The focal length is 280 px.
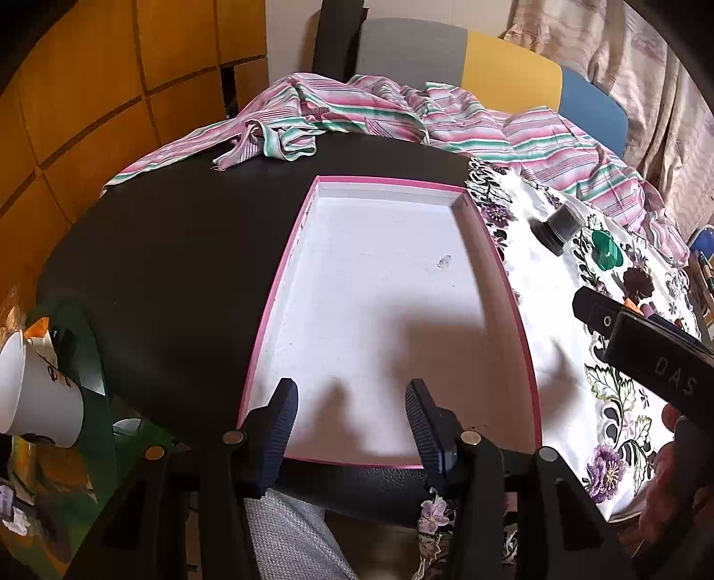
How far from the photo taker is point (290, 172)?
0.36 meters

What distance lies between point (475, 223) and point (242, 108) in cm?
110.3

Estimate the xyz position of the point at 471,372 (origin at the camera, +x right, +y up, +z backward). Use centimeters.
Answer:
(9.1, -4.5, -19.0)

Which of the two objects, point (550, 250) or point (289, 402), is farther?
point (550, 250)

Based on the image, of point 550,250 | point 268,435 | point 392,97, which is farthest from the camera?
point 392,97

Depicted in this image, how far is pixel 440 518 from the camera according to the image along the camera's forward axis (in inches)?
5.38

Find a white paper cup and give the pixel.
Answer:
(35, 393)

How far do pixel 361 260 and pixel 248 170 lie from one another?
268 mm

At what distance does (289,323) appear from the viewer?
0.702 ft

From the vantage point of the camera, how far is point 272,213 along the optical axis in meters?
0.30

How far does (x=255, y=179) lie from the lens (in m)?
0.35

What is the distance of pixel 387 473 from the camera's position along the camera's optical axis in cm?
15.6

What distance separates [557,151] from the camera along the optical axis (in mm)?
499

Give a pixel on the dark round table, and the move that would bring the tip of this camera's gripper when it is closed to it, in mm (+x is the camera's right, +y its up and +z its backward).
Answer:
[169, 267], offset (-200, 84, -123)

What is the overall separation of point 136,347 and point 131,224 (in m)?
0.24

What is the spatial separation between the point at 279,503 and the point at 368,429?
0.14 metres

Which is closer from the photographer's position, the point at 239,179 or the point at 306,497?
the point at 306,497

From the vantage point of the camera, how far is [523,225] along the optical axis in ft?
0.99

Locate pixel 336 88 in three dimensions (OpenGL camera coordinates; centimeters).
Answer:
(-3.4, 52.6, -48.8)
